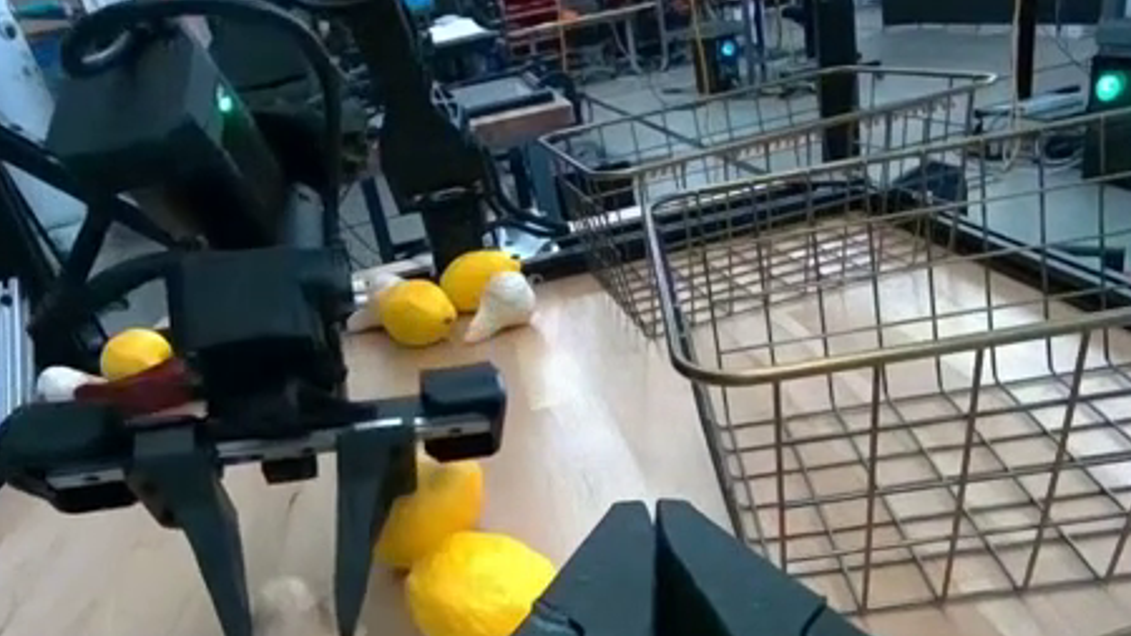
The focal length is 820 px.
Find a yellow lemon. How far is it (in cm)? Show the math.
Position in the image: (415, 310)
Endpoints: (383, 324), (449, 302)
Size in pixels = √((449 - 383)² + (324 - 302)²) = 70 px
Actual size ≈ 5.5 cm
Depth = focal length · actual size / size in pixels = 820 · 5.5 / 70 = 64.4 cm
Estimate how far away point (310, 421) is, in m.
0.29
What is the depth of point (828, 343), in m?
0.48
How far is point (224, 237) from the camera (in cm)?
27.9
